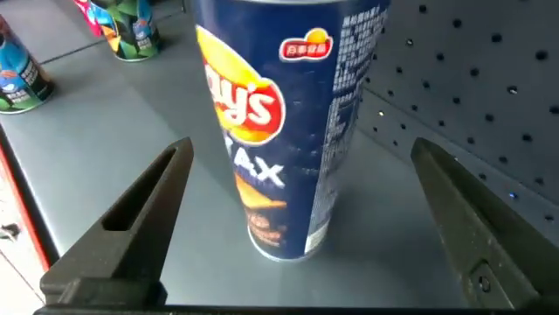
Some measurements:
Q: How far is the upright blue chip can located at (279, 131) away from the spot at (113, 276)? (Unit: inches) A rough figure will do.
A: 3 in
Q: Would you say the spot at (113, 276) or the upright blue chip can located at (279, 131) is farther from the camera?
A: The upright blue chip can located at (279, 131)
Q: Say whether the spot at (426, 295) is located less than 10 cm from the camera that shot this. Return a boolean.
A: False
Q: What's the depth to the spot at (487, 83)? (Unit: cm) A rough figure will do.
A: 20 cm
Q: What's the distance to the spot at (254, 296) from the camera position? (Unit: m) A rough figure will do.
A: 0.21 m
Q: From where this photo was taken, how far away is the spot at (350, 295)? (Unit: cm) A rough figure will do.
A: 21 cm
